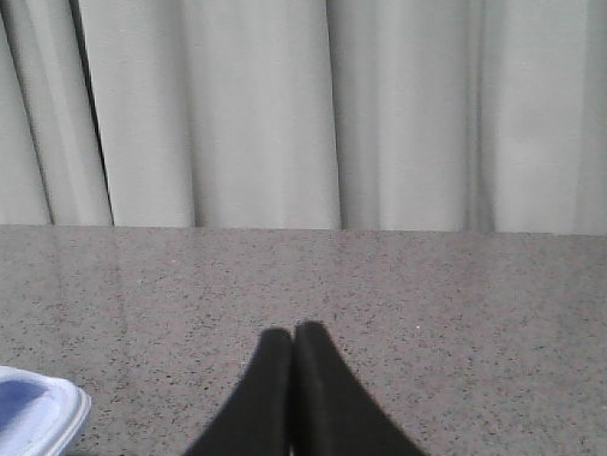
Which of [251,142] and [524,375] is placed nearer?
[524,375]

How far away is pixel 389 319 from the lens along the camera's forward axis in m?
0.47

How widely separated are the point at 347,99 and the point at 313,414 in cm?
55.9

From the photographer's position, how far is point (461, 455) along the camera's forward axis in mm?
337

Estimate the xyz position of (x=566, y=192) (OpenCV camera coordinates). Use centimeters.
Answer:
(27.2, -3.7, 61.4)

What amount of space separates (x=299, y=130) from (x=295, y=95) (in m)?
0.04

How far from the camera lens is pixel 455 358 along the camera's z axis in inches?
16.65

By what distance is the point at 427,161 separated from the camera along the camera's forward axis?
0.62 metres

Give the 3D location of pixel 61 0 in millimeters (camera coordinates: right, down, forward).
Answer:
(-247, -232, 593)

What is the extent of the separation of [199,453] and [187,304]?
1.446 feet

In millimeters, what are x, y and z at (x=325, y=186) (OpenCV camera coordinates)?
(24, -45, 636)

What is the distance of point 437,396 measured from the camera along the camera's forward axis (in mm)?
384

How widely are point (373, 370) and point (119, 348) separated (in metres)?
0.19

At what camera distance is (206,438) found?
77mm

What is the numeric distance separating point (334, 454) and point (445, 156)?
22.53 inches

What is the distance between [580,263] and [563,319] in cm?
11.4

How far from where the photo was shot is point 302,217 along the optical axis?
65.2 cm

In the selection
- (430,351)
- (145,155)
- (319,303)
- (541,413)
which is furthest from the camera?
(145,155)

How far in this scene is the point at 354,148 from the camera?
63.4cm

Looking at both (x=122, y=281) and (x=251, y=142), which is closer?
(x=122, y=281)

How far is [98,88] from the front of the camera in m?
0.61

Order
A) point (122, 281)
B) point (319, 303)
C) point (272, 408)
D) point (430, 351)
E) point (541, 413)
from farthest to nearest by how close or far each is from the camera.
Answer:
point (122, 281) > point (319, 303) > point (430, 351) > point (541, 413) > point (272, 408)

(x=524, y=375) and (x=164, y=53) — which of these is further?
(x=164, y=53)
